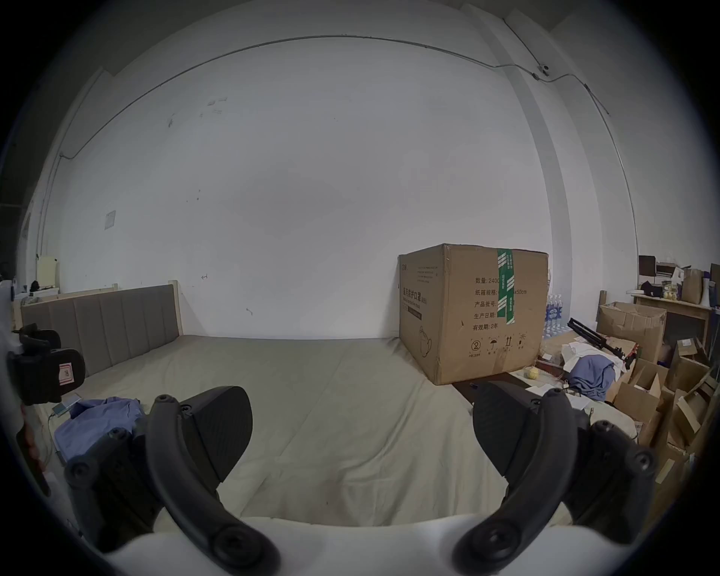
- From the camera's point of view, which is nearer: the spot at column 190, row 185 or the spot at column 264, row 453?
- The spot at column 264, row 453
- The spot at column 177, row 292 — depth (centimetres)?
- 116 centimetres
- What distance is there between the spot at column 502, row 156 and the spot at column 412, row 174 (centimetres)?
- 87 centimetres
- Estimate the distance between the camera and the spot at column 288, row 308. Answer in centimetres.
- 125 centimetres
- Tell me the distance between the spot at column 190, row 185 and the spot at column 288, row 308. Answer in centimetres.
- 119 centimetres
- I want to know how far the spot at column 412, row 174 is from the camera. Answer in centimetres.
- 123 centimetres
